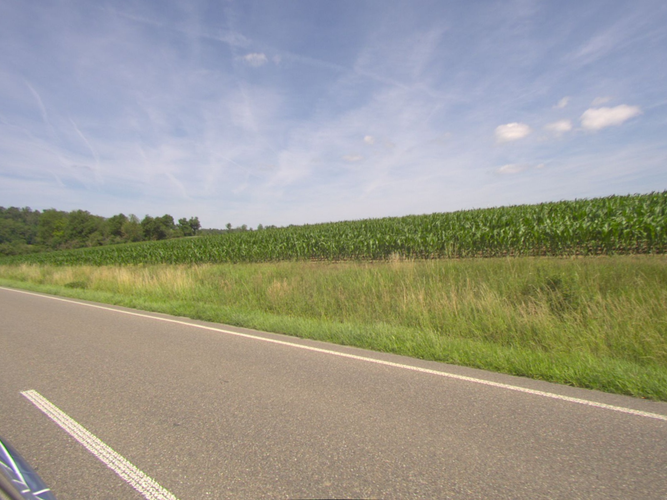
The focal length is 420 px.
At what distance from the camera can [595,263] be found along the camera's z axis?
8.42 metres

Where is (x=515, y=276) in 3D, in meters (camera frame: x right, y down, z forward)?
(3.94, 0.55, 8.95)

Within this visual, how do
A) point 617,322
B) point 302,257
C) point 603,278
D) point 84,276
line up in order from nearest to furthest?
point 617,322 < point 603,278 < point 302,257 < point 84,276

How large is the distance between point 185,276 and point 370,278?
23.9 ft

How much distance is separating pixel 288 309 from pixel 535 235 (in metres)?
6.92

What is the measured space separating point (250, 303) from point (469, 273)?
6034 mm

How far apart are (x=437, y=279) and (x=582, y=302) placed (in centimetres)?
331

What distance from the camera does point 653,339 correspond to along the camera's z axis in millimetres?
5941

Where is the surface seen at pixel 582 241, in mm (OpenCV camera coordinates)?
(6236, -198, 10327)

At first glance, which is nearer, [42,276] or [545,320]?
[545,320]

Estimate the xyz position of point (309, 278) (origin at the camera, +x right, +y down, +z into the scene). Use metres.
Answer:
(-0.73, 0.83, 12.38)

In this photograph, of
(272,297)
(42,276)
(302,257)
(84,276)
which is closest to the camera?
(272,297)

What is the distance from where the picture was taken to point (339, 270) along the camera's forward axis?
12.5 m

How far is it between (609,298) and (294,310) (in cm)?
687

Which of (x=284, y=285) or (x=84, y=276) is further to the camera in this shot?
(x=84, y=276)

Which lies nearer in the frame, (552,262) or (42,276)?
(552,262)

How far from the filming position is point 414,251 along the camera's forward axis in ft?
41.9

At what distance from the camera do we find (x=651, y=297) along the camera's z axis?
699cm

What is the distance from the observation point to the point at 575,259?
9011mm

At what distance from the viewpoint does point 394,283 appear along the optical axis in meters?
10.3

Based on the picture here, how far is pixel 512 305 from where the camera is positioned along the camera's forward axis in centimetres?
833

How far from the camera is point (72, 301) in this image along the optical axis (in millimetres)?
15339

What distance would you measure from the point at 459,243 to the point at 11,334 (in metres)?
11.2
